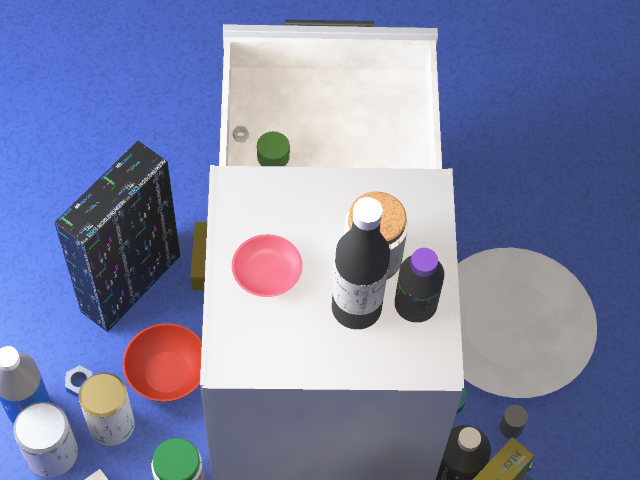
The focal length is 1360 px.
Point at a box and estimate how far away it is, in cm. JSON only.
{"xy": [120, 235], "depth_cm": 187.7}
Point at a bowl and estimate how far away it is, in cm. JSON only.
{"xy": [267, 265], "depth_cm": 163.6}
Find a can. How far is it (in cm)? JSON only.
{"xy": [107, 409], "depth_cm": 185.4}
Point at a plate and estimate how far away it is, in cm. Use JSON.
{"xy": [523, 323], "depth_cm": 206.4}
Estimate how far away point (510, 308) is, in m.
2.075
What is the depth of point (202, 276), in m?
2.043
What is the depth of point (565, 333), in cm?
205.5
